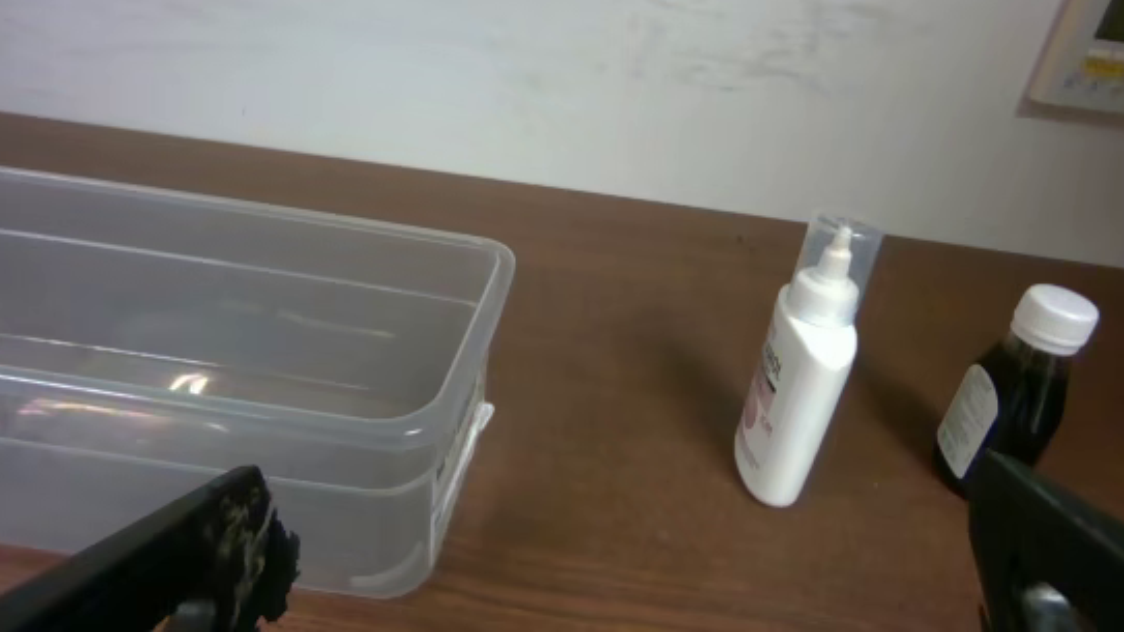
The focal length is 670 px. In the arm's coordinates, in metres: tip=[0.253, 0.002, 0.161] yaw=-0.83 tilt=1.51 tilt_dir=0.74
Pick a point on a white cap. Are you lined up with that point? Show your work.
White cap: pixel (1052, 324)
Spot straight below the gripper: below the picture
Offset right in the picture: about 0.213 m
Offset up in the picture: about 0.184 m
Picture right, in the arm's axes = (cos(yaw), sin(yaw)) = (cos(-0.83), sin(-0.83)) = (0.675, -0.738)
Picture up, in the arm's axes = (-sin(yaw), cos(yaw)) = (0.738, 0.675)
Move = offset right * picture right + offset up * picture up = 0.213 * (0.675, -0.738) + 0.184 * (0.738, 0.675) = (0.280, -0.033) m
Goal = tip + move = (0.253, 0.002) + (0.280, -0.033) = (0.533, -0.031) m
Distance to move = sqrt(0.280^2 + (-0.033)^2) = 0.282 m
Lined up (within 0.02 m)? 0.282 >= 0.02, so no
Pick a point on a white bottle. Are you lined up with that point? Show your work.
White bottle: pixel (810, 351)
Spot straight below the gripper: below the picture
Offset right in the picture: about 0.098 m
Offset up in the picture: about 0.162 m
Picture right, in the arm's axes = (cos(yaw), sin(yaw)) = (cos(-0.83), sin(-0.83)) = (0.675, -0.738)
Picture up, in the arm's axes = (-sin(yaw), cos(yaw)) = (0.738, 0.675)
Move = offset right * picture right + offset up * picture up = 0.098 * (0.675, -0.738) + 0.162 * (0.738, 0.675) = (0.186, 0.037) m
Goal = tip + move = (0.253, 0.002) + (0.186, 0.037) = (0.439, 0.039) m
Distance to move = sqrt(0.186^2 + 0.037^2) = 0.190 m
Lined up (within 0.02 m)? 0.190 >= 0.02, so no
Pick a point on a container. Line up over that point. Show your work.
Container: pixel (189, 334)
Spot straight below the gripper: below the picture
Offset right in the picture: about -0.200 m
Offset up in the picture: about 0.220 m
Picture right, in the arm's axes = (cos(yaw), sin(yaw)) = (cos(-0.83), sin(-0.83)) = (0.675, -0.738)
Picture up, in the arm's axes = (-sin(yaw), cos(yaw)) = (0.738, 0.675)
Move = offset right * picture right + offset up * picture up = -0.200 * (0.675, -0.738) + 0.220 * (0.738, 0.675) = (0.027, 0.296) m
Goal = tip + move = (0.253, 0.002) + (0.027, 0.296) = (0.280, 0.298) m
Distance to move = sqrt(0.027^2 + 0.296^2) = 0.297 m
Already lined up (within 0.02 m)? 0.297 >= 0.02, so no
